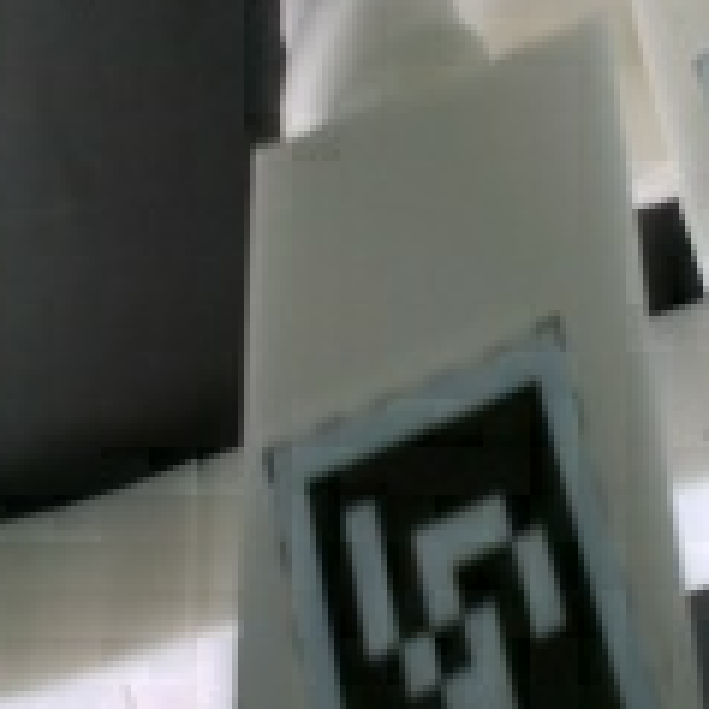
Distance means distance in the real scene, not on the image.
The Euclidean distance from pixel (140,68) to pixel (235,443) measures 5.6 cm.
The image puts pixel (664,56) at a depth of 13.3 cm.
Along the camera's viewing axis, pixel (211,175) is 19.0 cm out.
The camera's distance to pixel (80,229) comes out to 19.2 cm.
The camera's distance to pixel (235,443) comes out to 21.6 cm.
